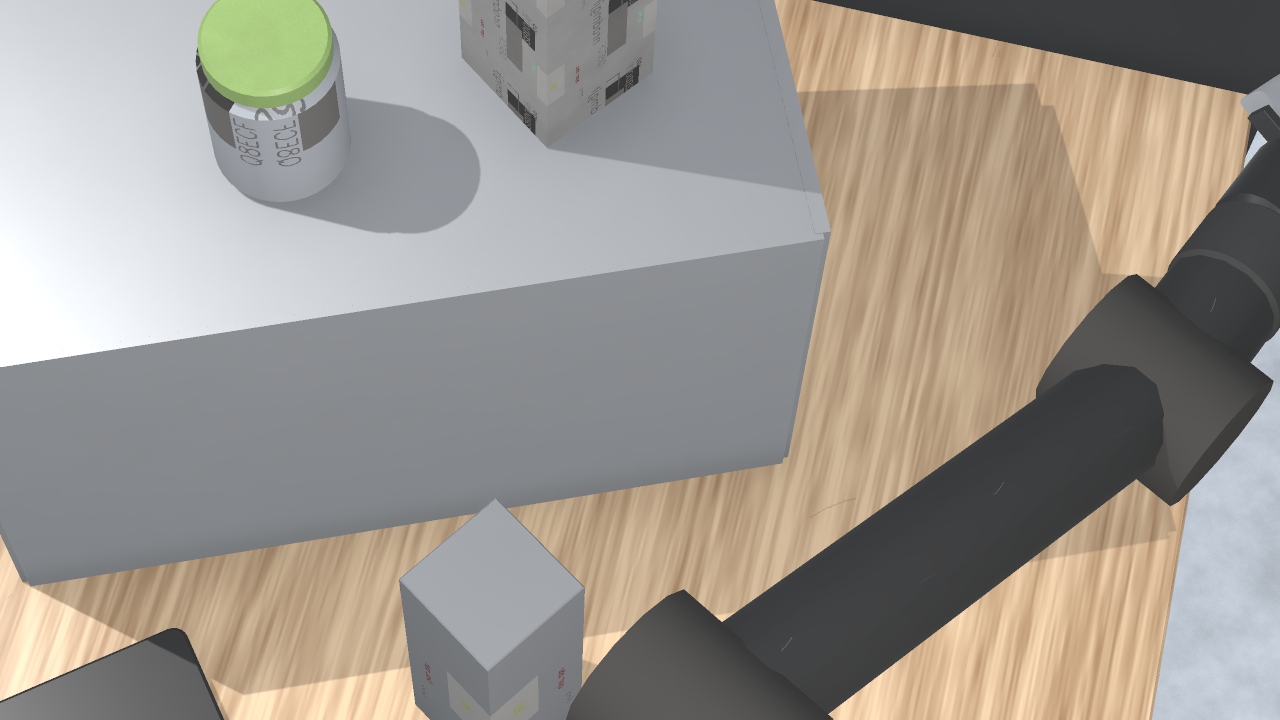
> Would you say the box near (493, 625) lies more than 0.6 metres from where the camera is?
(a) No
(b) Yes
(b)
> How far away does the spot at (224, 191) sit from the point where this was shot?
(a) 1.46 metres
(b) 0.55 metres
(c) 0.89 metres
(a)
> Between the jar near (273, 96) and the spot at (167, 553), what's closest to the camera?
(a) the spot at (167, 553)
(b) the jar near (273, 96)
(b)
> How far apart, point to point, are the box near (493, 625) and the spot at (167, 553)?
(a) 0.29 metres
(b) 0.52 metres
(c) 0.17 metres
(a)
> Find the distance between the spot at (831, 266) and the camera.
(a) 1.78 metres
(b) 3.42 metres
(a)
